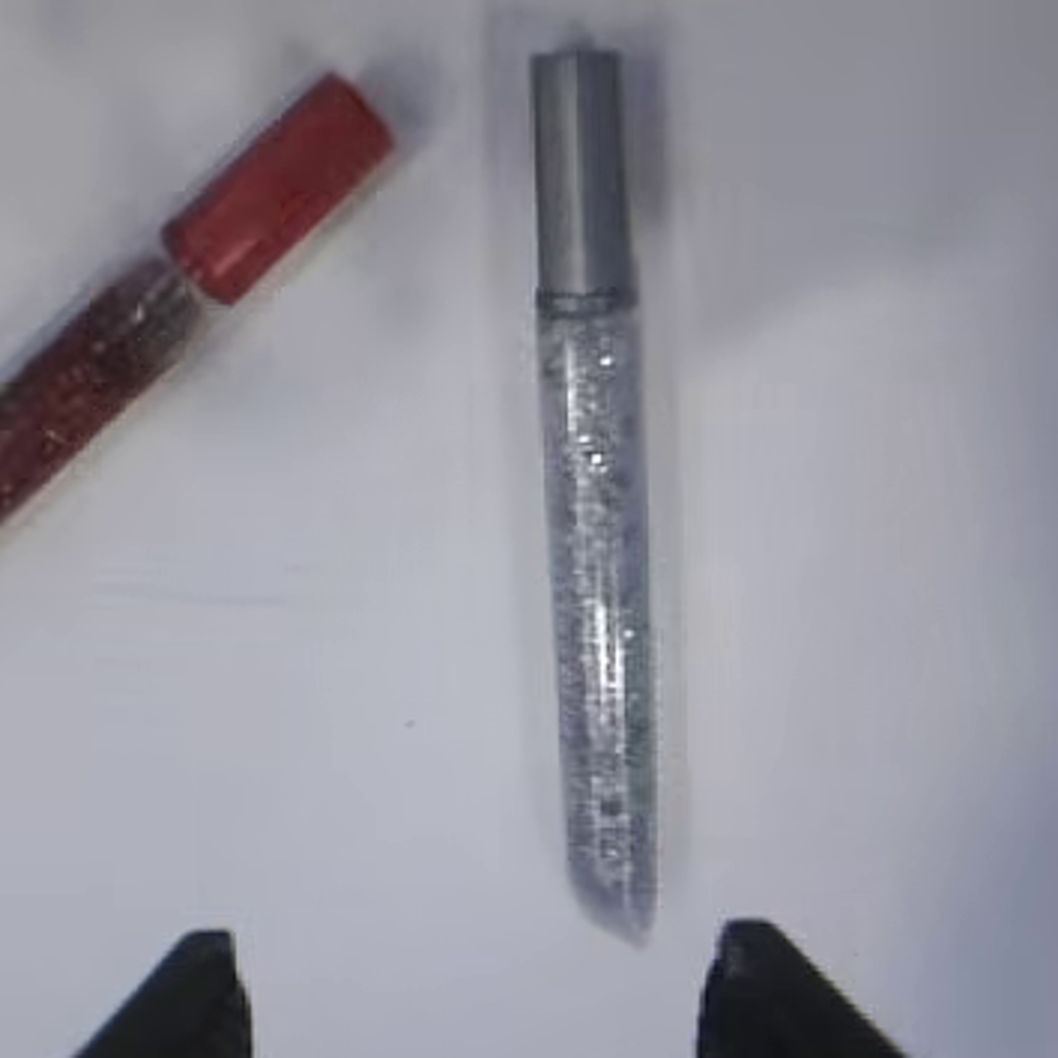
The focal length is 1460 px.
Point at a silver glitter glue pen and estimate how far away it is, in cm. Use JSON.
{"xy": [587, 285], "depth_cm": 19.9}
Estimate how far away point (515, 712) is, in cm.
23.3
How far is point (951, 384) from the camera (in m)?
0.208
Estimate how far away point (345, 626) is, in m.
0.231
